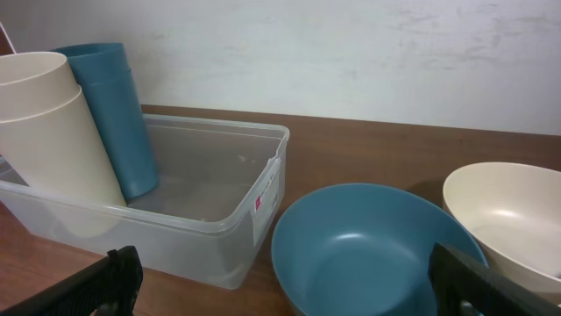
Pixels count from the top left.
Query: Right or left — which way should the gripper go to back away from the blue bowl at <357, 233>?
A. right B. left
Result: B
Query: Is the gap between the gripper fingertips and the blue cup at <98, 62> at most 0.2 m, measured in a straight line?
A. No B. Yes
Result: A
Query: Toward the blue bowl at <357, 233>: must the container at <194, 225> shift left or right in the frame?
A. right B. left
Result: A
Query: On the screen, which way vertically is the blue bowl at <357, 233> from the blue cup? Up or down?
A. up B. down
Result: B
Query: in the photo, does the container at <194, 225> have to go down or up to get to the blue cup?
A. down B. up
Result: B
